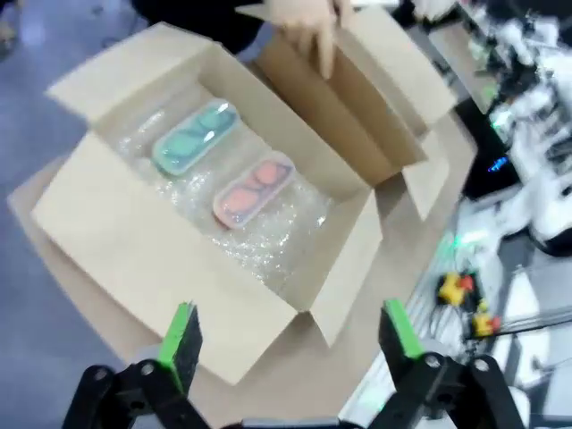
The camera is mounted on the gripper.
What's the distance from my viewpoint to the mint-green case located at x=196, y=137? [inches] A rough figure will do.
19 inches.
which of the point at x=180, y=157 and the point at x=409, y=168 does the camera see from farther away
The point at x=409, y=168.
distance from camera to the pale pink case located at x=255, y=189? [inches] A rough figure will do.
21 inches.
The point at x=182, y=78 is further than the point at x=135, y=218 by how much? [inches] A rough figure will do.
5 inches.
